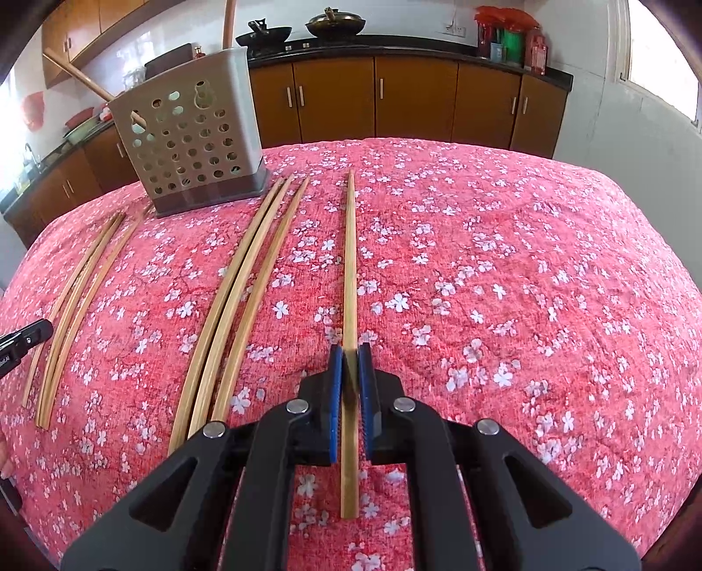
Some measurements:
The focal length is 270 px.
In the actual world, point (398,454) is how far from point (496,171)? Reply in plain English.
I get 12.6 inches.
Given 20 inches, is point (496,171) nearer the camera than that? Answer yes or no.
yes
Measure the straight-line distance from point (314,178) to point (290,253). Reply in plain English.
Roughly 4.3 inches.
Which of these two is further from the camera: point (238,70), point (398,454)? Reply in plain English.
I'd go with point (238,70).
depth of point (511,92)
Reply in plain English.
38.4 inches from the camera.
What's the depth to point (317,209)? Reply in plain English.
The camera is 8.5 inches from point (317,209).
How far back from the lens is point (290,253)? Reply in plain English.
7.1 inches.
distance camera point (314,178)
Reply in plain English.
About 9.9 inches from the camera.
